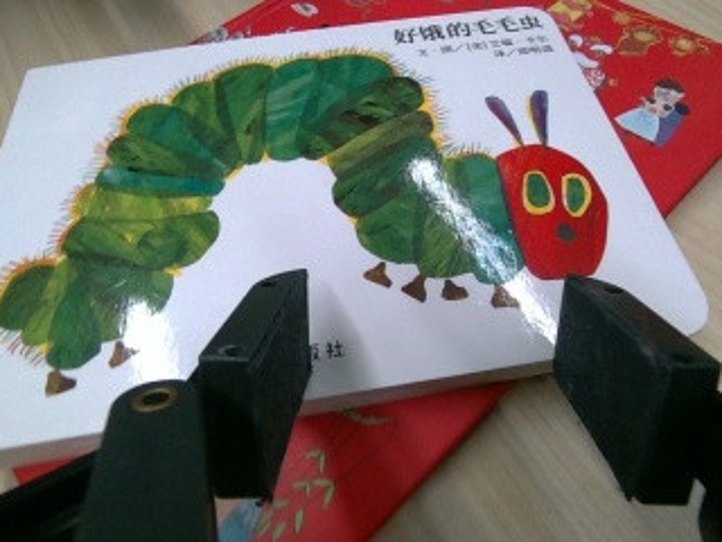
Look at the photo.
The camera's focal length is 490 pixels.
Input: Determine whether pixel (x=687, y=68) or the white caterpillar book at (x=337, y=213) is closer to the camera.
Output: white caterpillar book at (x=337, y=213)
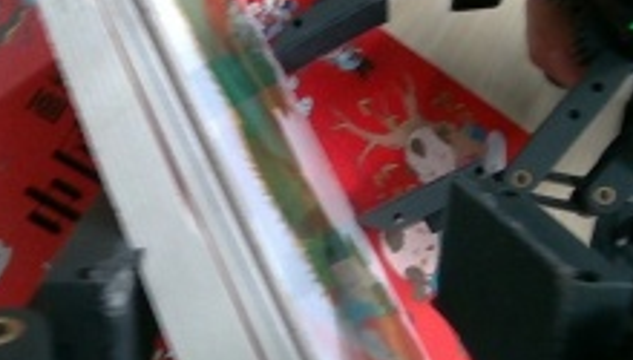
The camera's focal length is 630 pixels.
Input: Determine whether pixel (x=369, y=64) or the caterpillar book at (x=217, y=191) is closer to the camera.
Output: caterpillar book at (x=217, y=191)
